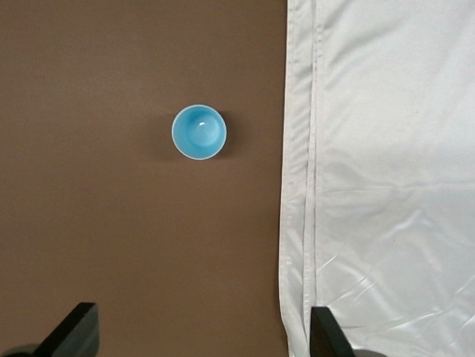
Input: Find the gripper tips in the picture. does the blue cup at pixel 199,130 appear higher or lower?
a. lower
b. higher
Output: b
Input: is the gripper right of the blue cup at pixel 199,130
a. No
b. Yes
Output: b
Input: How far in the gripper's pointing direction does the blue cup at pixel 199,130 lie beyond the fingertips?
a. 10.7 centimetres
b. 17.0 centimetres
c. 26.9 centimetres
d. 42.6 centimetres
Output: d
